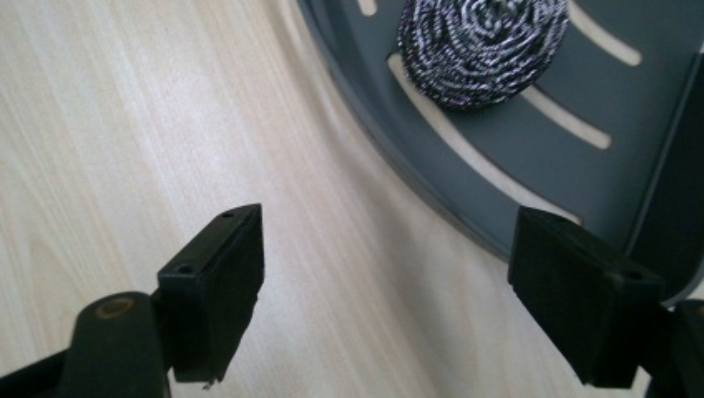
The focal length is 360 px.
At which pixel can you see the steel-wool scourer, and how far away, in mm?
[484,50], 131 mm

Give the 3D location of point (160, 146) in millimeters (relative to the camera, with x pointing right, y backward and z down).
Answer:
(-93, -174, -25)

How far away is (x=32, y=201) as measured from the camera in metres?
0.176

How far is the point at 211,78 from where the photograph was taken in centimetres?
17.3

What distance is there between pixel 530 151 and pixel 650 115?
0.057 metres

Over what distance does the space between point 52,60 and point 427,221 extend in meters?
0.199

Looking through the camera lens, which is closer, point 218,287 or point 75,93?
point 218,287

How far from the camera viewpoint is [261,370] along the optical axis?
0.174m

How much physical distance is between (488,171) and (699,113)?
0.303ft

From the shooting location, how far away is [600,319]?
0.219ft

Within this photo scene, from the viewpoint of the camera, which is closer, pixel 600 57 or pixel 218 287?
pixel 218 287

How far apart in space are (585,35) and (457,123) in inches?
2.82

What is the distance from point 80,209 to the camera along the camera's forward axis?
17.6cm

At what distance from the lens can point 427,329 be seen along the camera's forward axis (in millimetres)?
170

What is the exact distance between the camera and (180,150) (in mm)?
174

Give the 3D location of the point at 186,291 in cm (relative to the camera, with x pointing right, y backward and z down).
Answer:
(-3.0, -6.5, 1.7)

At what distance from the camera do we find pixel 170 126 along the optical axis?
17.4 centimetres
